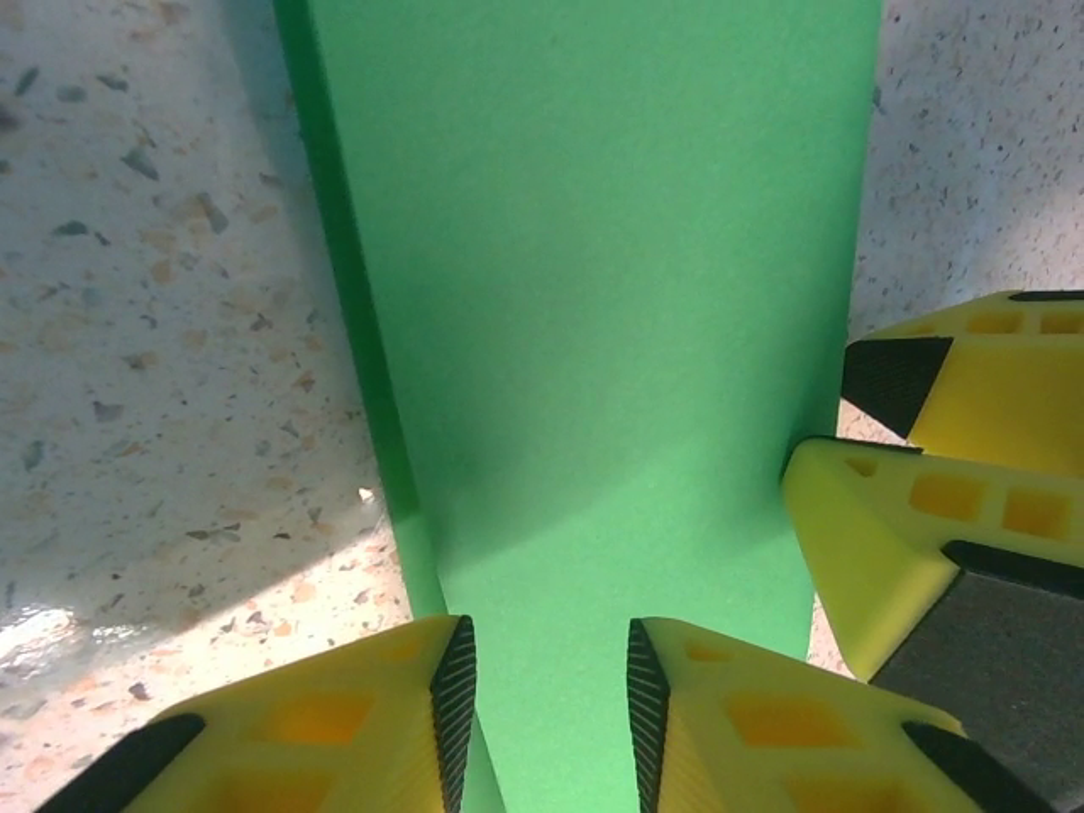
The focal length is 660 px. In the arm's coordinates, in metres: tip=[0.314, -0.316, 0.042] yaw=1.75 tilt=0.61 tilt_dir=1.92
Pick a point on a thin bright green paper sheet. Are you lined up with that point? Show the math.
Thin bright green paper sheet: at (597, 199)
Spot straight below the gripper: (485, 580)
Gap right in the image: about 0.021 m
Gap up in the image: about 0.058 m
Image right, in the arm's axes = (cos(yaw), sin(yaw)) = (cos(1.75), sin(1.75)) = (-0.178, 0.984)
Image up, in the arm's axes = (-sin(yaw), cos(yaw)) = (-0.984, -0.178)
Move = gap right * image right + gap up * image up = 0.021 * (-0.178, 0.984) + 0.058 * (-0.984, -0.178) = (-0.061, 0.010) m
Goal = tip + move = (0.314, -0.316) + (-0.061, 0.010) = (0.253, -0.306) m
Distance to move = sqrt((-0.061)^2 + 0.010^2) = 0.062 m
Lined up (within 0.02 m)? 0.062 >= 0.02, so no
